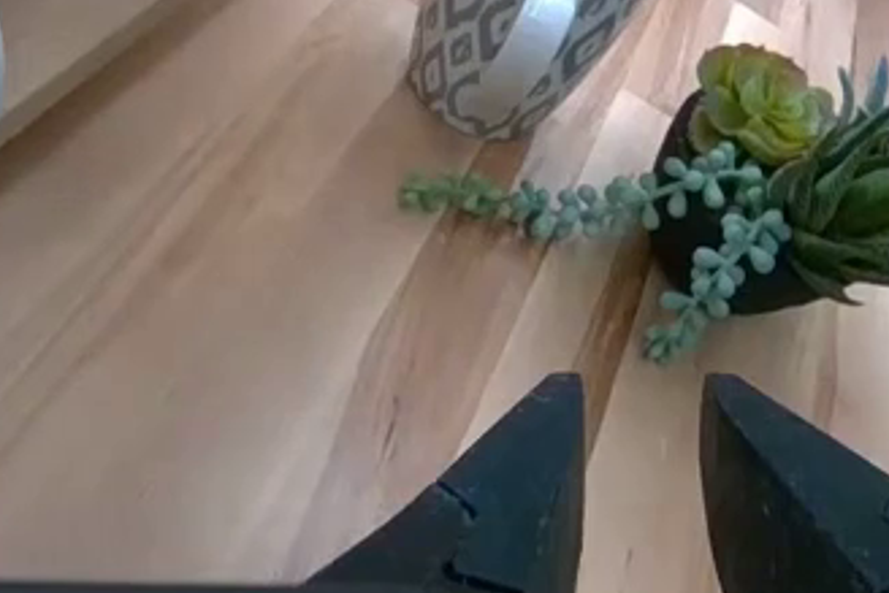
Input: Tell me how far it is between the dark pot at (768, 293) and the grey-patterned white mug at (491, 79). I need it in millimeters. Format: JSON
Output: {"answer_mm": 132}
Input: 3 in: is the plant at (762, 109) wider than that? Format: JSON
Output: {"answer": false}
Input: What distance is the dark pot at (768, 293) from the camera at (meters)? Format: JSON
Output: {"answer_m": 0.337}
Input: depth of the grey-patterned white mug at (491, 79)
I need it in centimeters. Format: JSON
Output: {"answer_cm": 32.1}
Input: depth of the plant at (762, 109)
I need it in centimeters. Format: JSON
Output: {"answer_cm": 34.4}
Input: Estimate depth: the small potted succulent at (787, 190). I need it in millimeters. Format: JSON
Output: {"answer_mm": 320}
